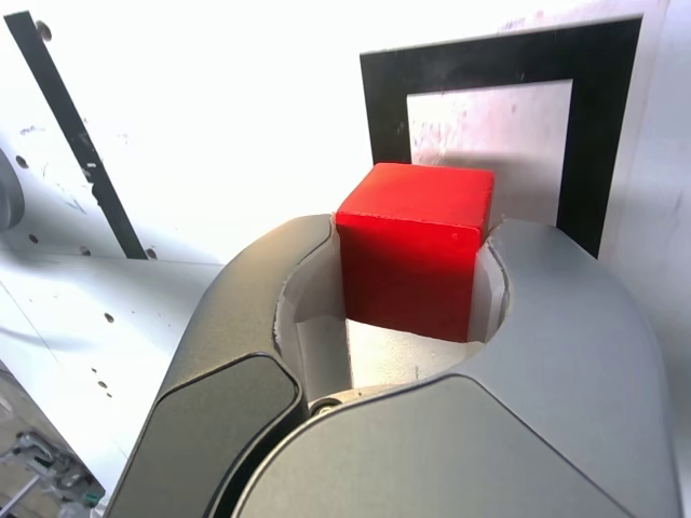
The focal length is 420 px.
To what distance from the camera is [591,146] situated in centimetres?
16.1

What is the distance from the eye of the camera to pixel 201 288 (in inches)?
11.32

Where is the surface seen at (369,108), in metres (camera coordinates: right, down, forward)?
(0.012, -0.065, 0.182)

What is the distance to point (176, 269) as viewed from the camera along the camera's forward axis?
28.4cm

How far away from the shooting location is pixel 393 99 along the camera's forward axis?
177 mm

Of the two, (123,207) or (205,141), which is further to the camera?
(123,207)

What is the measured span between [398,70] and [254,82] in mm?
68

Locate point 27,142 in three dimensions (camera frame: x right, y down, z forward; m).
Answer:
(-0.201, -0.075, 0.266)

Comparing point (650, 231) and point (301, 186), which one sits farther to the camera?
point (301, 186)

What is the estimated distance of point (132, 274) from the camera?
0.30 metres

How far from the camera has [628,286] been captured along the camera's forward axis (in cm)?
18.6

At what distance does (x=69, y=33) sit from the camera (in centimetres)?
21.2

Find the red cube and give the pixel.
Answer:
[417, 245]

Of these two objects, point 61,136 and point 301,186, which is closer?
point 301,186

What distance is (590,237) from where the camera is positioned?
0.18m

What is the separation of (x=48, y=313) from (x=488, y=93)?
40.7 centimetres

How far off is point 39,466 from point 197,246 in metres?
3.62

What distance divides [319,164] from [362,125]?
3.0cm
